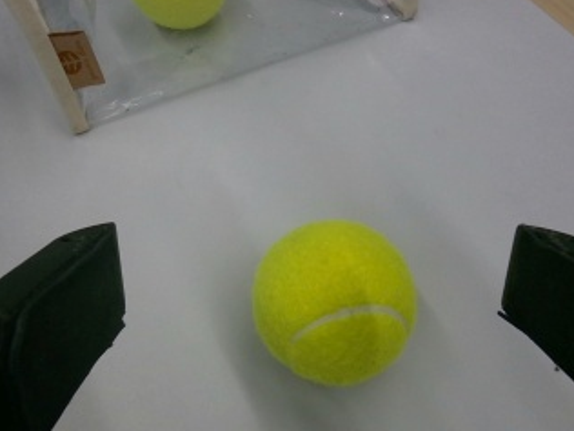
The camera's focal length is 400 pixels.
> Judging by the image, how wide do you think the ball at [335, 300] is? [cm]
6.3 centimeters.
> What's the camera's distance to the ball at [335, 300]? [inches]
5.3 inches.
